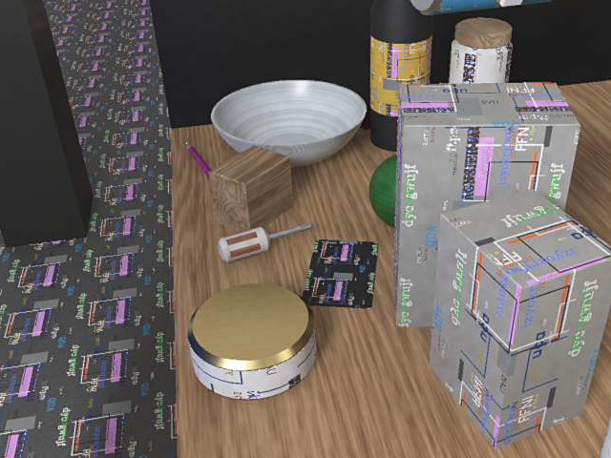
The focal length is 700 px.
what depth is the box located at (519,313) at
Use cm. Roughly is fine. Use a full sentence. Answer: In camera coordinates, the box located at (519,313) has a depth of 35 cm.
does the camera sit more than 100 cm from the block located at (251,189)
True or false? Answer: False.
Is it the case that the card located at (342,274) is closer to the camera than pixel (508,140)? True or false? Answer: False.
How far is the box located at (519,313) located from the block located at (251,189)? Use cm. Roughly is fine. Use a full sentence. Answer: The vector from the box located at (519,313) to the block located at (251,189) has a length of 29 cm.
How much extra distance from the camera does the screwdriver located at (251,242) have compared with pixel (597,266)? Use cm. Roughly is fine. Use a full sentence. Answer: Seen from the camera, the screwdriver located at (251,242) lies further off than pixel (597,266) by about 21 cm.
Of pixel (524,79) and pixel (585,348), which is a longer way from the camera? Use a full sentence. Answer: Comparing pixel (524,79) with pixel (585,348), the object at greater depth is pixel (524,79).
